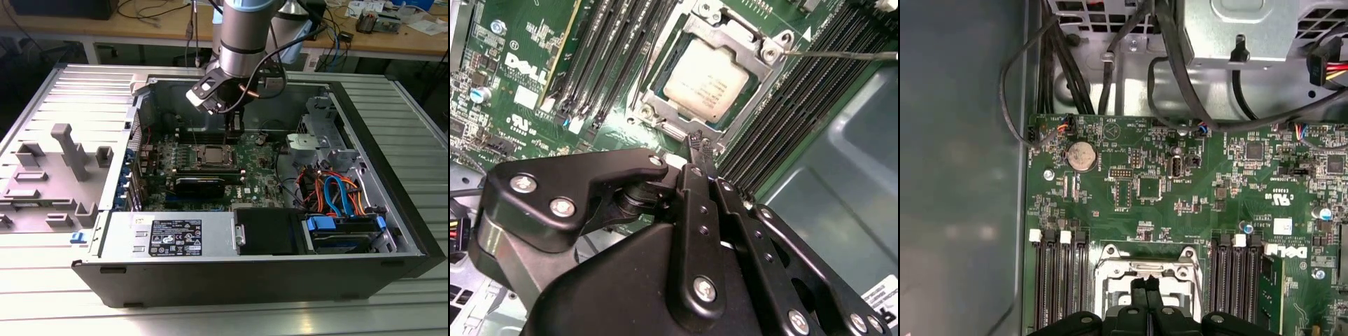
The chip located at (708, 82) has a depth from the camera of 170 millimetres.
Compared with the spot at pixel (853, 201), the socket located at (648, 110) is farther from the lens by 29 millimetres.
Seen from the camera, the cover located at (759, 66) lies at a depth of 165 millimetres.
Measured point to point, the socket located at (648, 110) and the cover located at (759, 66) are 73 millimetres apart.
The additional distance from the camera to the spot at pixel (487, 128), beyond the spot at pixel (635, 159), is 80 millimetres.
